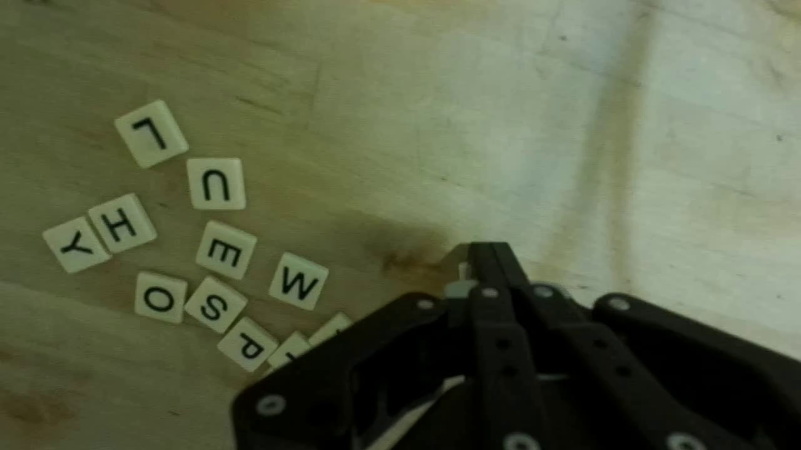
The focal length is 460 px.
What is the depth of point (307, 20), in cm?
15.0
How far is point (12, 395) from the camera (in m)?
0.20
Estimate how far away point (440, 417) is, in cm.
8.5
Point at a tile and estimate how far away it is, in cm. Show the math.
Position in the image: (226, 247)
Endpoints: (200, 240), (250, 259)
Apparent size = √((250 - 200)² + (259 - 240)²) = 53 px
True size ≈ 1.9 cm
Depth = focal length × true size / apparent size = 460 × 1.9 / 53 = 16.5 cm
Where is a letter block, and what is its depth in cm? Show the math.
Position in the image: (248, 344)
Endpoints: (230, 329), (265, 360)
Apparent size = √((265 - 230)² + (360 - 329)²) = 47 px
True size ≈ 1.9 cm
Depth = focal length × true size / apparent size = 460 × 1.9 / 47 = 18.6 cm
